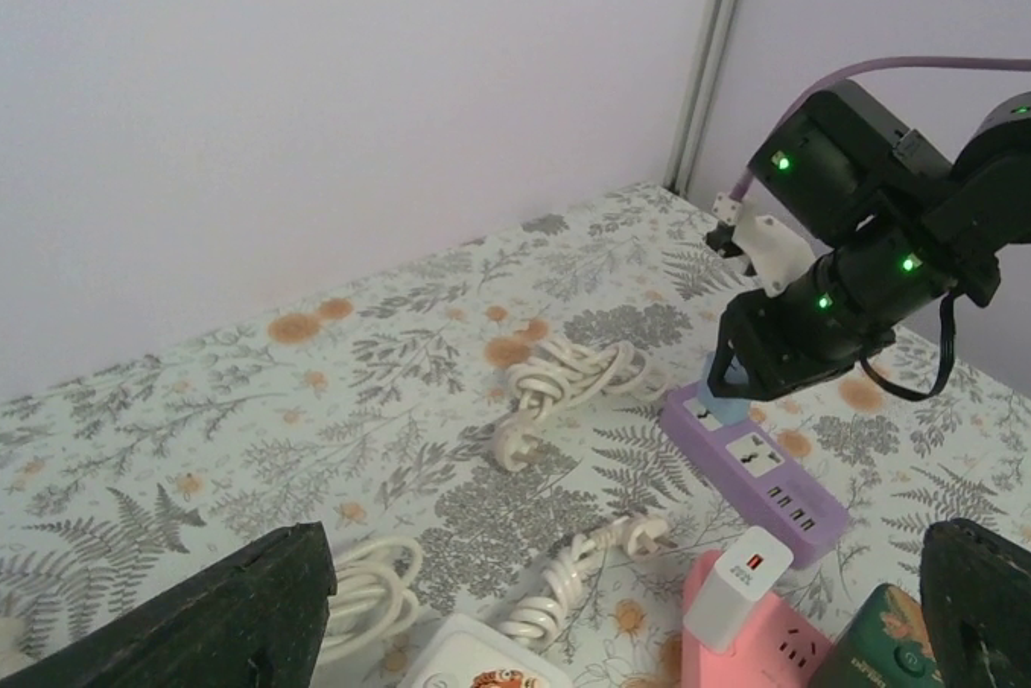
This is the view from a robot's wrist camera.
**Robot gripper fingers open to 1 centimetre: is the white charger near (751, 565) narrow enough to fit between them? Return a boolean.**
False

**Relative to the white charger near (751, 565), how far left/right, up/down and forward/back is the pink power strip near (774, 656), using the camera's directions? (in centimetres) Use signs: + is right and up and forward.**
[+1.6, -5.7, +1.5]

